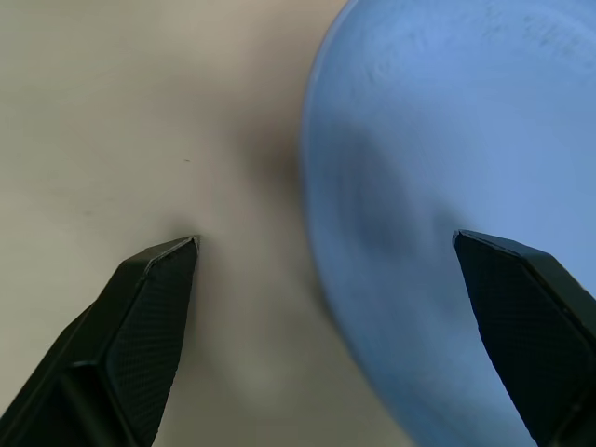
which farther the surface at (437, 140) vs the surface at (521, 399) - the surface at (437, 140)
estimated 3D distance, the surface at (232, 245) to the surface at (521, 399) - 8 cm
range to the surface at (395, 148) - 12 cm
estimated depth of the surface at (121, 97) - 11 cm
nearest pick (the surface at (376, 117), the surface at (170, 398)) - the surface at (170, 398)
